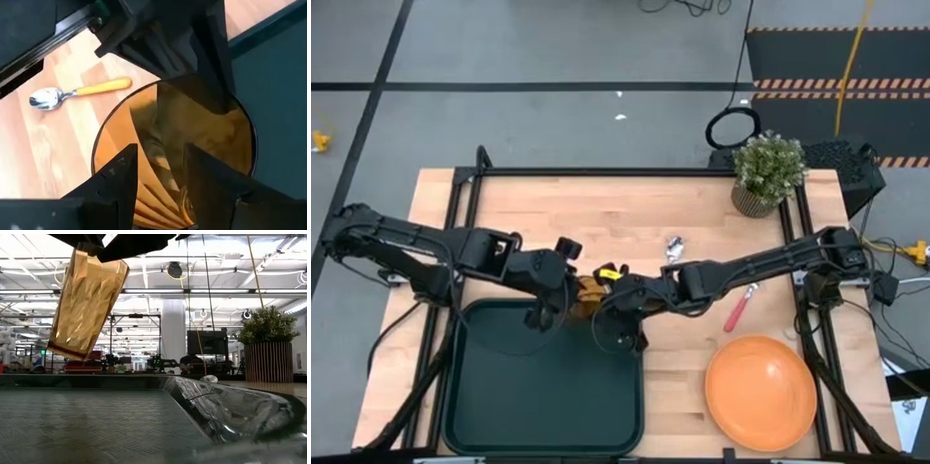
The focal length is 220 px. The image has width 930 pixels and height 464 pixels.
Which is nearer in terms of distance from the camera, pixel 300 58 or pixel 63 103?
pixel 300 58

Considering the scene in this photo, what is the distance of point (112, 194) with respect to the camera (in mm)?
60

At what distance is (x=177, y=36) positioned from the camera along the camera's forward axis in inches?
4.09

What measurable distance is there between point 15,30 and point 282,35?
0.335 m

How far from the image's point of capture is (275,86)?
0.295 metres

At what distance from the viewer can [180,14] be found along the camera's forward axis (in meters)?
0.100

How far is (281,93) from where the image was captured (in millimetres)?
292

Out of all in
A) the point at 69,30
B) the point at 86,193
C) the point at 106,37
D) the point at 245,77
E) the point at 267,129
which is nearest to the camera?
the point at 86,193

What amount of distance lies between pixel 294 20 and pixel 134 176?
12.87 inches

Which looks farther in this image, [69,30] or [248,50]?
[248,50]

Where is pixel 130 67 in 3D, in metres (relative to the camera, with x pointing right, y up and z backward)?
(-0.039, 0.078, -0.365)

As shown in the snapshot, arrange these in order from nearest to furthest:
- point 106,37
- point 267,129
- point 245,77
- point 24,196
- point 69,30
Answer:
point 69,30 → point 106,37 → point 267,129 → point 245,77 → point 24,196

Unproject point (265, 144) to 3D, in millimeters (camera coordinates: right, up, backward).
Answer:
(140, -37, -283)

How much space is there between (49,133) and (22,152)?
0.066 meters

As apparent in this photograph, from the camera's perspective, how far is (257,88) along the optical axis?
301 mm

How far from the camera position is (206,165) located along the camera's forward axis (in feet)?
0.266

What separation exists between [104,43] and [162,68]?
0.114 ft

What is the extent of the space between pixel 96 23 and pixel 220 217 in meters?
0.091

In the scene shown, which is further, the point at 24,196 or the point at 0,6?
the point at 24,196

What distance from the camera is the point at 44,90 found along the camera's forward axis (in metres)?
0.389

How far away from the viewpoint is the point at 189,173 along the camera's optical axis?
0.096m

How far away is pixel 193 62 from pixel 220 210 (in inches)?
2.79

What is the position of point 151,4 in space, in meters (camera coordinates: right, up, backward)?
(-0.001, 0.043, -0.086)
